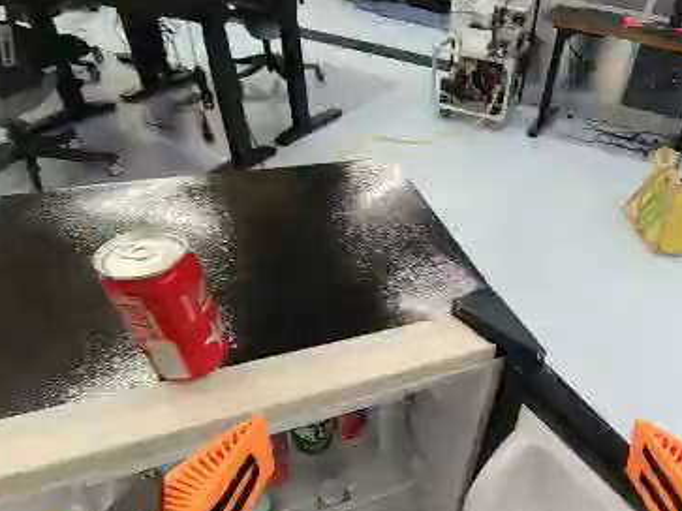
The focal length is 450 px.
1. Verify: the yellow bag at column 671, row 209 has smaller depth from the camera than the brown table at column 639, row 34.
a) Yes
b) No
a)
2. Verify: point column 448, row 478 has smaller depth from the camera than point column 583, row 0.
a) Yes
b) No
a)
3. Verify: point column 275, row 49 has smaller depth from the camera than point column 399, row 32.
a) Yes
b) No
a)
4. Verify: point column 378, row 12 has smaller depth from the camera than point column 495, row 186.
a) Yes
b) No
b)
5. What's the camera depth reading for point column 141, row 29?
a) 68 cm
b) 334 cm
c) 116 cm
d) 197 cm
b)
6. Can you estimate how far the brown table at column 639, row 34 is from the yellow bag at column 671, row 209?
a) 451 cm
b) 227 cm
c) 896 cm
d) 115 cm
d)
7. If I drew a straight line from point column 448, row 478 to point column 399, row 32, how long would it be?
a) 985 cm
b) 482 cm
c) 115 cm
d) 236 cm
b)
